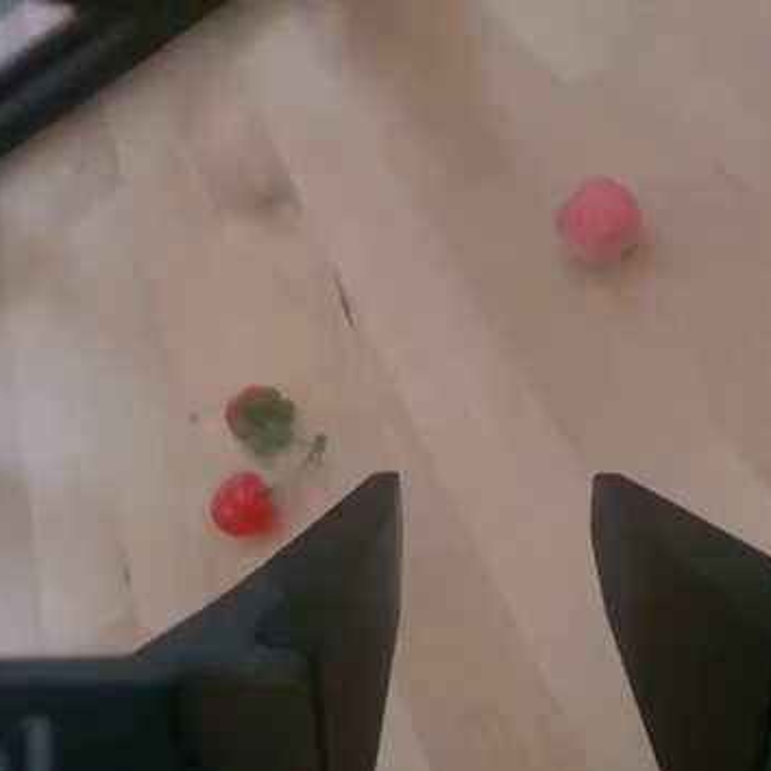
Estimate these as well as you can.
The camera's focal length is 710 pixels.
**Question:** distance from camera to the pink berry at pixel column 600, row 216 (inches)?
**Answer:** Approximately 10.6 inches

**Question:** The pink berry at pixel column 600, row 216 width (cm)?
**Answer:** Approximately 3.2 centimeters

